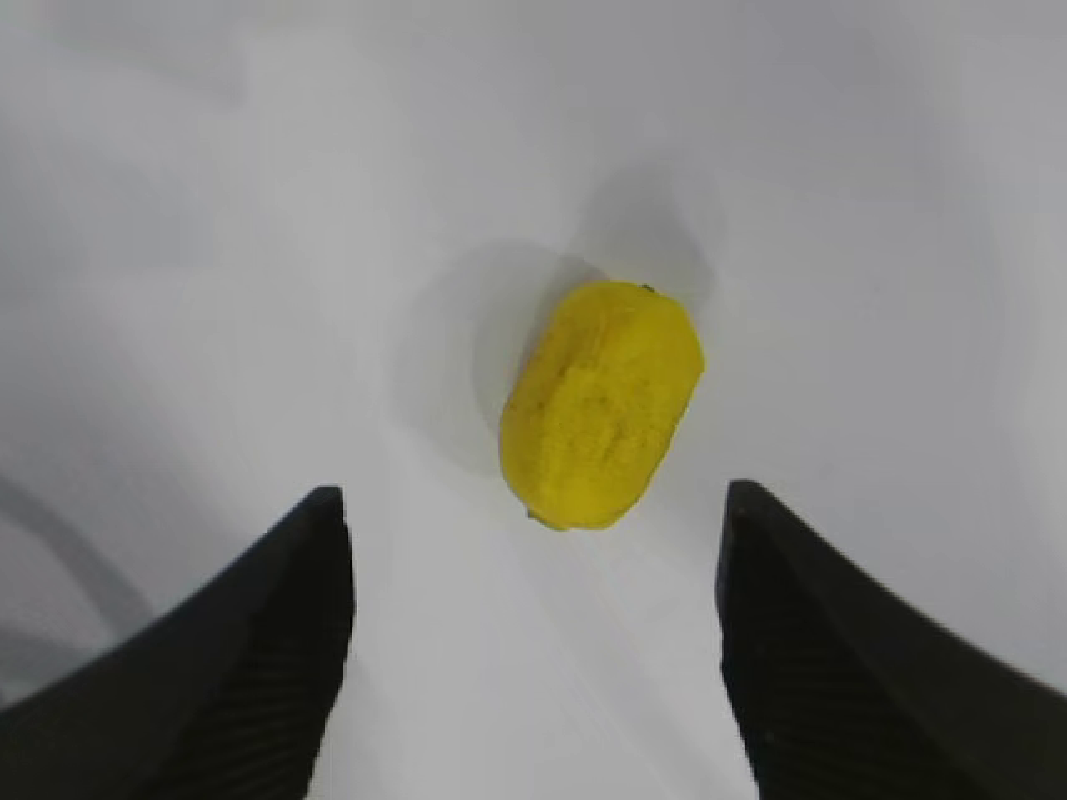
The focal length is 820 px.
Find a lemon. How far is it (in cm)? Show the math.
Pixel: (601, 405)
Edges: (542, 522), (653, 288)
Size in pixels = √((653 − 542)² + (522 − 288)²) = 259 px
Real size ≈ 7.1 cm
Distance = focal length × real size ÷ size in pixels = 820 × 7.1 ÷ 259 = 22.5 cm
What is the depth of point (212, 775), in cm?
7.3
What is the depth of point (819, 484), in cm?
25.8
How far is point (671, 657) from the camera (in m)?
0.27
